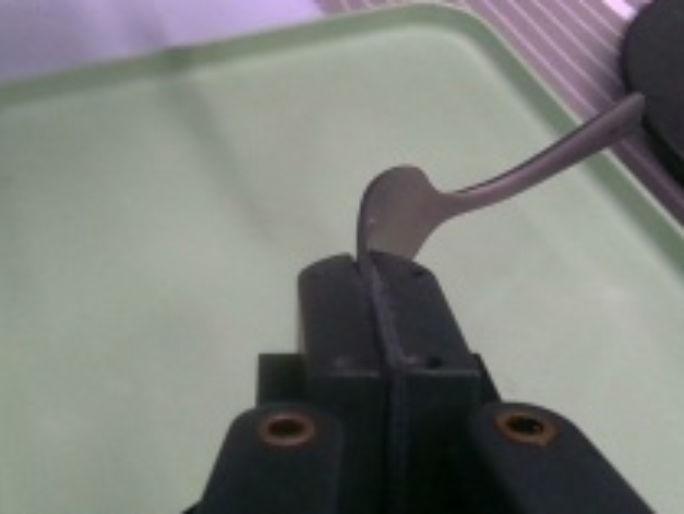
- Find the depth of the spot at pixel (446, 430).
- The spot at pixel (446, 430) sits about 8.1 centimetres away.
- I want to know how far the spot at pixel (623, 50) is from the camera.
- Roughly 34.6 centimetres from the viewpoint.
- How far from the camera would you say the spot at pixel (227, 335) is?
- 24.9 centimetres.
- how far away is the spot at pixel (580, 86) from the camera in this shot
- That's 35.5 centimetres.
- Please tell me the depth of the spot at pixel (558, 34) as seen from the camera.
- 38.2 centimetres from the camera.
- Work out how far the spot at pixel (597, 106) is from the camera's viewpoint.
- Its depth is about 34.5 centimetres.
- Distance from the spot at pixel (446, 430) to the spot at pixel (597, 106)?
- About 30.0 centimetres apart.
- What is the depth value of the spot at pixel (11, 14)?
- About 37.3 centimetres.
